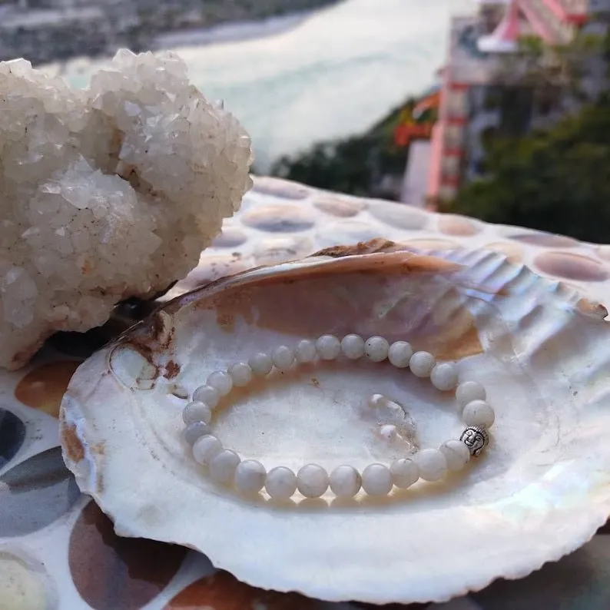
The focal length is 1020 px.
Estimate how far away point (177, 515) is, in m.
0.214
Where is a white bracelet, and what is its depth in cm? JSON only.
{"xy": [339, 475], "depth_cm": 22.2}
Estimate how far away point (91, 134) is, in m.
0.253
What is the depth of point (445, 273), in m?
0.268
